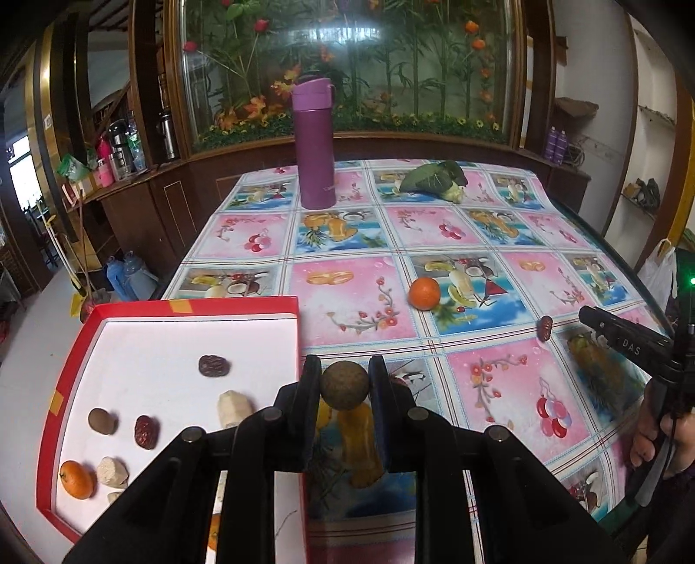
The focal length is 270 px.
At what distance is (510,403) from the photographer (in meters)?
0.185

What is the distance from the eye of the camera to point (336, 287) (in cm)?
30.0

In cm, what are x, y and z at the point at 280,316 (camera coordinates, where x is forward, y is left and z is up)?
(25.4, 6.2, -2.2)

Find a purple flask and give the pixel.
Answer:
[313, 143]

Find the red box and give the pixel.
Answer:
(64, 382)

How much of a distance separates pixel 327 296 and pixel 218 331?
12.1cm

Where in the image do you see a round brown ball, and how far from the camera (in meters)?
[345,386], 0.108 meters

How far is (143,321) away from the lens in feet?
0.793

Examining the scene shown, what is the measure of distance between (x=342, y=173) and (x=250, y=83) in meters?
0.978

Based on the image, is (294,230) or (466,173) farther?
(466,173)

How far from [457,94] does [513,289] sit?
1364 mm

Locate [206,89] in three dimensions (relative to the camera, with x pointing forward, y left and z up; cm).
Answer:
(93.4, 71.2, 105.2)

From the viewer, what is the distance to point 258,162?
1.171 m

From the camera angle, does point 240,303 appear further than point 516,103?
No

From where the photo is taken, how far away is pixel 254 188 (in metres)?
0.530

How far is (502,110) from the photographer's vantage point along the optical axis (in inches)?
41.67

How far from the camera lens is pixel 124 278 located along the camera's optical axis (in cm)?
118.7

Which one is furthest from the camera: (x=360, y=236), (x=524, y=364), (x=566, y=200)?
(x=566, y=200)

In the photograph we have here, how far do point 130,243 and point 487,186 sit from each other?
1775 mm

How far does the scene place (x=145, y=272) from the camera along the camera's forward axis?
123.5cm
